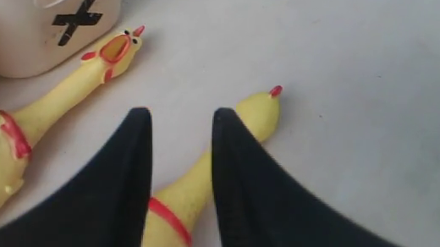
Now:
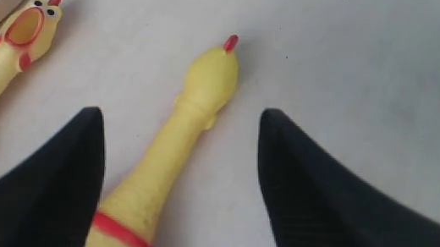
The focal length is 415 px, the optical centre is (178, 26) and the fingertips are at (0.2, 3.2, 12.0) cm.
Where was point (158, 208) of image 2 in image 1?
[198, 209]
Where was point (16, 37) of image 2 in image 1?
[107, 55]
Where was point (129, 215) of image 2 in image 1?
[177, 206]
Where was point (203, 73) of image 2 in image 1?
[250, 110]
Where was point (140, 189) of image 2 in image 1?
[188, 190]
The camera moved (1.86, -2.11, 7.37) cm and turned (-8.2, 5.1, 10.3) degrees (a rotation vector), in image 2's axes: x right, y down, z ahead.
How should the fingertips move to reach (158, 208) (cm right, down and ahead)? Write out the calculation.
In image 1: (198, 209)
Lens distortion: small
With the camera's turn undone = (198, 209) rotated by (8.2, -5.1, -10.3) degrees = (187, 139)
Parallax in y = 139 - 208 = -69 px
Pixels from centre = 139 - 26 = 113 px
Depth = (focal length * move down - pixels from centre * move ahead) / parallax = (415 * (-2.11) - 113 * 7.37) / (-69) = (-875.65 - 832.81) / (-69) = -1708.46 / (-69) = 24.8 cm
Right of the camera = (x - centre x) * depth / focal length = (158 - 178) * 24.8 / 415 = -1.2 cm
Down from the camera = (y - centre y) * depth / focal length = (208 - 26) * 24.8 / 415 = 10.9 cm
Offset = (right, down, depth) - fingertips = (-1.2, 10.9, 24.8) - (0.2, 3.2, 12.0) = (-1.4, 7.7, 12.8) cm
Between the fingers? no
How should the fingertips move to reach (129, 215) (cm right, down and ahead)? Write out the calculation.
In image 1: (177, 206)
Lens distortion: small
With the camera's turn undone = (177, 206) rotated by (8.2, -5.1, -10.3) degrees = (167, 140)
Parallax in y = 140 - 215 = -75 px
Pixels from centre = 140 - 26 = 114 px
Depth = (focal length * move down - pixels from centre * move ahead) / parallax = (415 * (-2.11) - 114 * 7.37) / (-75) = (-875.65 - 840.18) / (-75) = -1715.83 / (-75) = 22.9 cm
Right of the camera = (x - centre x) * depth / focal length = (129 - 178) * 22.9 / 415 = -2.7 cm
Down from the camera = (y - centre y) * depth / focal length = (215 - 26) * 22.9 / 415 = 10.4 cm
Offset = (right, down, depth) - fingertips = (-2.7, 10.4, 22.9) - (0.2, 3.2, 12.0) = (-2.9, 7.2, 10.9) cm
Between the fingers? no
